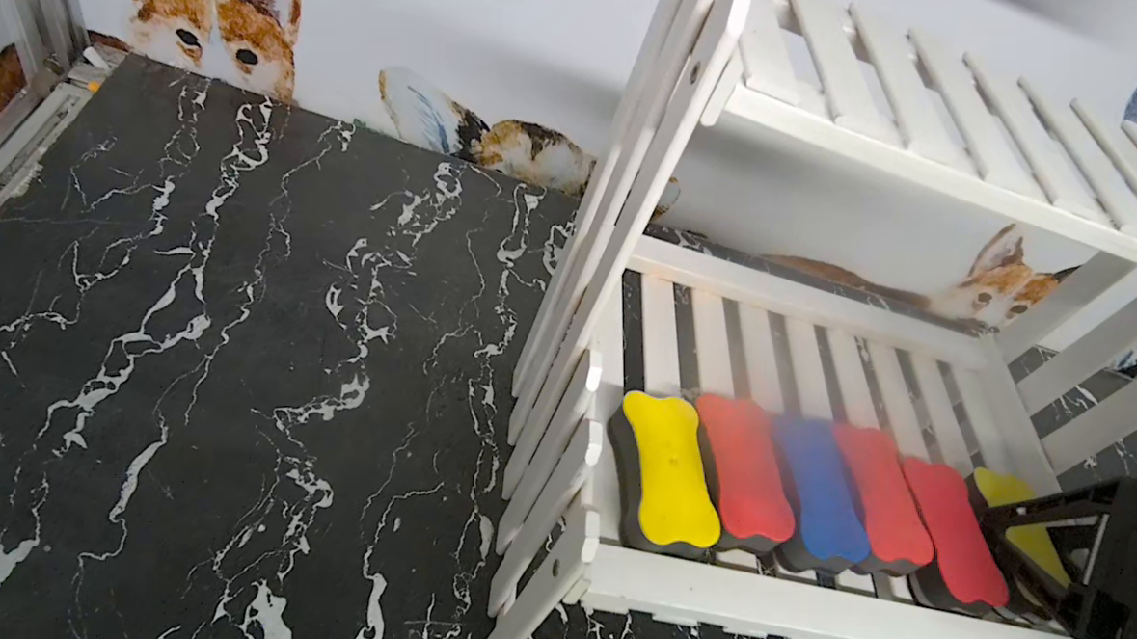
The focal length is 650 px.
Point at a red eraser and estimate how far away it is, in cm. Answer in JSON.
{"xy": [966, 579], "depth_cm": 29.8}
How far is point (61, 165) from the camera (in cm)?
45.6
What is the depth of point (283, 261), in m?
0.470
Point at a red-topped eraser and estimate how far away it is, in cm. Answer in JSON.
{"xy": [889, 515], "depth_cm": 30.3}
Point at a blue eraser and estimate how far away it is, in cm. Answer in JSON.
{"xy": [825, 546], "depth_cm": 28.2}
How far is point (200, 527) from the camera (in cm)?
35.5
